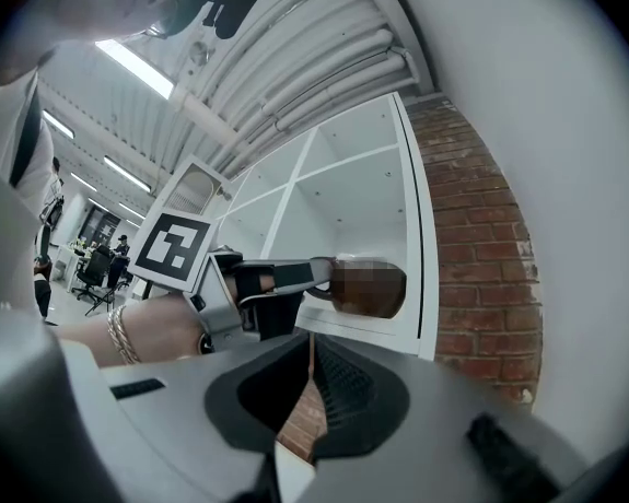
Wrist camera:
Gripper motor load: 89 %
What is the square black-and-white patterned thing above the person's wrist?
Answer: a fiducial marker
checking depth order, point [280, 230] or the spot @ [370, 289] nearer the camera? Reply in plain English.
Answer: Between point [280, 230] and the spot @ [370, 289], the lens is nearest to the spot @ [370, 289].
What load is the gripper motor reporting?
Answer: The gripper motor is reporting a load of 89 %.
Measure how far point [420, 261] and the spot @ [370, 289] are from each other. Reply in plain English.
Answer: The real-world distance between point [420, 261] and the spot @ [370, 289] is approximately 6.5 centimeters.
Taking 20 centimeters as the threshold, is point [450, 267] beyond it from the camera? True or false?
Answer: True
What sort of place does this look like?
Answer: It looks like an indoor office or workspace with exposed pipes on the ceiling.
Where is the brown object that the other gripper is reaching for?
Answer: in the white shelf unit
